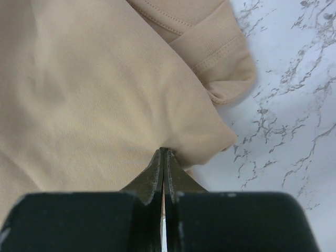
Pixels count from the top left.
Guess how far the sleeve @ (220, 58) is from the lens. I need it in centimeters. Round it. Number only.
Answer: 14
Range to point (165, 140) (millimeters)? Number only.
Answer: 145
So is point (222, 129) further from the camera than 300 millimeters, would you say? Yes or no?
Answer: No
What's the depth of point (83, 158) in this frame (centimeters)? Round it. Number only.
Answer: 16
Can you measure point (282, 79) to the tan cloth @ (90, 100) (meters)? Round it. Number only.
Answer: 0.14
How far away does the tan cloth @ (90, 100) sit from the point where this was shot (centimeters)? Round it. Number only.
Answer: 15
